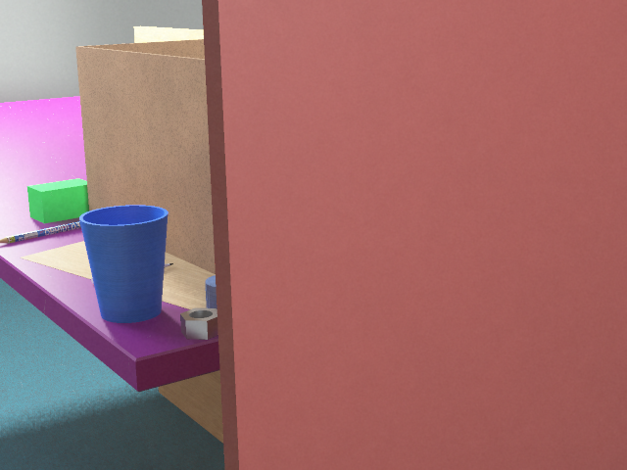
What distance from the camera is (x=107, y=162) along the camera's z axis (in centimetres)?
115.5

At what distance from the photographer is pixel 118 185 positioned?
3.743ft

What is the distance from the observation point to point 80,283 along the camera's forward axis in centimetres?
96.0

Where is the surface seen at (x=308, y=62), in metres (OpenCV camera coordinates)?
(-0.003, -0.105, 0.575)

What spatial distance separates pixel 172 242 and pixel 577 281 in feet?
1.533

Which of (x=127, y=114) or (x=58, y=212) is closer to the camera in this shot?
(x=127, y=114)

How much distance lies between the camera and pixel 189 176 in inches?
38.91

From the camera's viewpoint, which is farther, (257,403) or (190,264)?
(190,264)

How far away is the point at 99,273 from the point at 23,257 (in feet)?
0.865

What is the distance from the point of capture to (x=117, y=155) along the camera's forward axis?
3.701 ft

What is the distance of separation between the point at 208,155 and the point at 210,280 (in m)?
0.145

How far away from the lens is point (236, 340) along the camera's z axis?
0.587m

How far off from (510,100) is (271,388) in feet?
0.877

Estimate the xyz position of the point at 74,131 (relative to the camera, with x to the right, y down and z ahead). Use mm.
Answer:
(-499, -216, 1974)

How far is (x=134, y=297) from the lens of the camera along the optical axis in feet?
2.742

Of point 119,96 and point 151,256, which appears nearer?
point 151,256

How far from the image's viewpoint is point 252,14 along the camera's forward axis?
1.793ft
